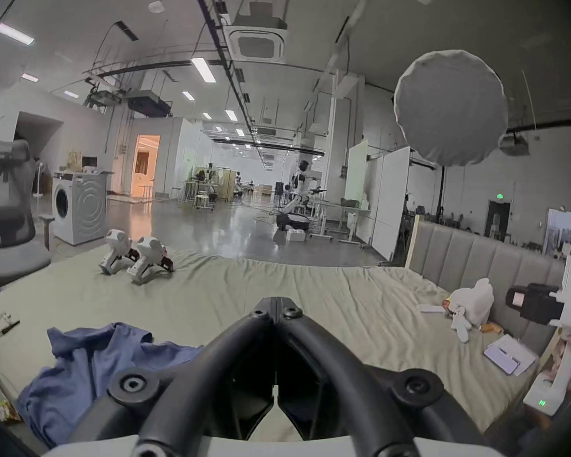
* **Distance (the surface at (156, 184), the surface at (253, 71)) (cm):** 528
* **camera-to-surface at (285, 38) distance (cm):** 226
* **3D dist the surface at (290, 43) to the surface at (285, 38) (cm):** 302
* **camera depth of the surface at (378, 345) (cm):** 56
